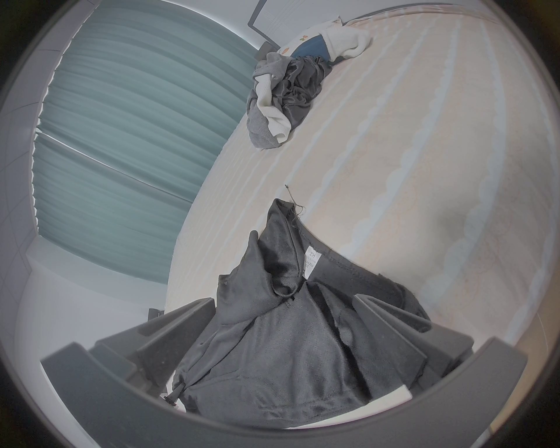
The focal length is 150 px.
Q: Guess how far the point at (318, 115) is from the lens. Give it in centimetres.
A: 24.1 centimetres
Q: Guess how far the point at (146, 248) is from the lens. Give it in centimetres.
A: 160.4 centimetres
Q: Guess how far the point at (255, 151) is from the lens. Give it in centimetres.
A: 41.0 centimetres
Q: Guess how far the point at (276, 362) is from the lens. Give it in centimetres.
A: 12.3 centimetres
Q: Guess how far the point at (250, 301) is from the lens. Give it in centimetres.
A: 16.6 centimetres
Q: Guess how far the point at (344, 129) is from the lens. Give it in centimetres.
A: 18.2 centimetres
